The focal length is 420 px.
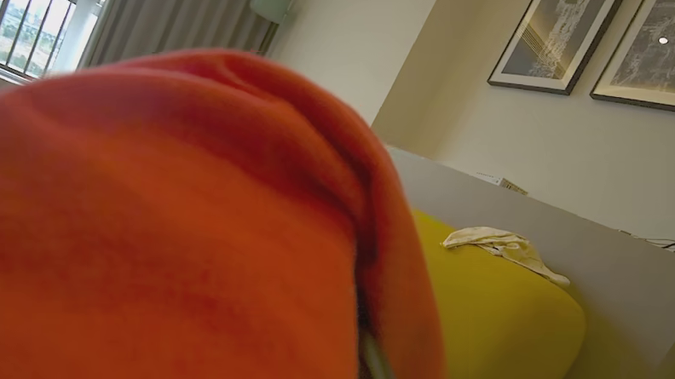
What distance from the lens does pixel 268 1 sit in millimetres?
3172

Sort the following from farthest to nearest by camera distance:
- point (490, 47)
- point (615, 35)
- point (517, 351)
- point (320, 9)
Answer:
point (320, 9) > point (490, 47) > point (615, 35) > point (517, 351)

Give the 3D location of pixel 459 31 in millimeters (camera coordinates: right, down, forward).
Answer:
(593, -767, 2122)

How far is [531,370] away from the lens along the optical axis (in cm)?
95.0

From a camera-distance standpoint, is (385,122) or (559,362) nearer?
(559,362)

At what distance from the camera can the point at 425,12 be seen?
2.062 m

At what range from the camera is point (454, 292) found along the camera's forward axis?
3.520 feet

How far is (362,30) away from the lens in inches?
95.63

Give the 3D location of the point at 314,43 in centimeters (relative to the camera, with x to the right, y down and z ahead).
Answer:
(-15.8, -97.6, 283.9)

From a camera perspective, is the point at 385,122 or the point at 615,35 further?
the point at 385,122

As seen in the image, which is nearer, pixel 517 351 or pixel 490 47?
pixel 517 351

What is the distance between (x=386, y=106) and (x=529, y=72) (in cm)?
62.7

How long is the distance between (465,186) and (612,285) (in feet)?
1.695

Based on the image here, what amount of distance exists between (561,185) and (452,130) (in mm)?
579

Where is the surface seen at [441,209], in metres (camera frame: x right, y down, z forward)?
(0.354, 0.070, 1.489)

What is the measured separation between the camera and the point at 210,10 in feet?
10.156

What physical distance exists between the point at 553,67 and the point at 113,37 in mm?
2677

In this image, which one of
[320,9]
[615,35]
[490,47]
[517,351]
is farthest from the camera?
[320,9]

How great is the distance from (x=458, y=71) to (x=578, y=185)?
0.839 metres

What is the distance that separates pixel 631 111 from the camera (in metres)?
1.418

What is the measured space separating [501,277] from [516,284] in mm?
38

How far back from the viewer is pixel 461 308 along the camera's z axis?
104.1 centimetres

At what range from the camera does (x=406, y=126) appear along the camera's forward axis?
2.157m
